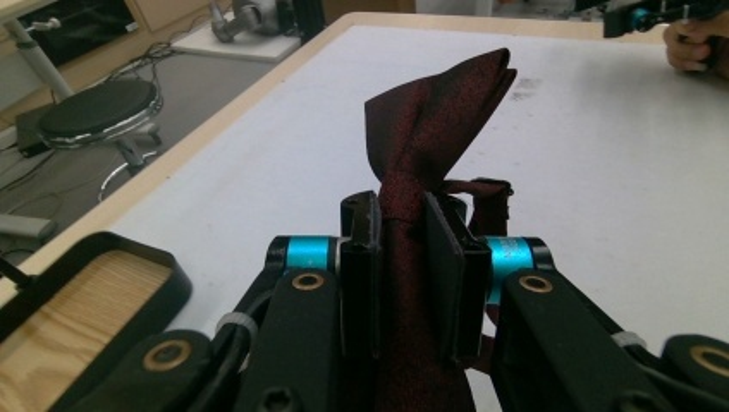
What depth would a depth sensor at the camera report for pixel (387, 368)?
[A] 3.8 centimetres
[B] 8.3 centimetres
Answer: [B] 8.3 centimetres
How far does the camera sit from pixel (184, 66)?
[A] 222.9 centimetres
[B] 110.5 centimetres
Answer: [A] 222.9 centimetres
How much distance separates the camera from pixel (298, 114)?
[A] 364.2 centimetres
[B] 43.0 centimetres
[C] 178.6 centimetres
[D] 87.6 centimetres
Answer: [B] 43.0 centimetres
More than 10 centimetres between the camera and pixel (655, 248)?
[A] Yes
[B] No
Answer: [A] Yes
